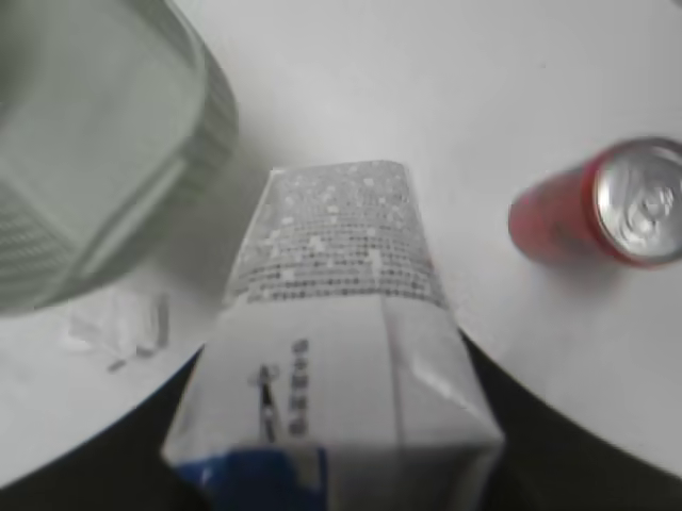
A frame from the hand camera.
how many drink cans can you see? there's just one can.
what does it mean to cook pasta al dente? cooked but still firm to the bite
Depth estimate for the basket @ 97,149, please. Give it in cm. 34.1
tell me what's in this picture a gripper is holding a white package with printed text over a white surface, with a red can on the right, a greyish container on the left and a small clear and white item near it.
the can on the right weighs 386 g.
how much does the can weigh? 386 g
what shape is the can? it's a cylinder.
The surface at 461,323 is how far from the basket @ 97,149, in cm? 26.6
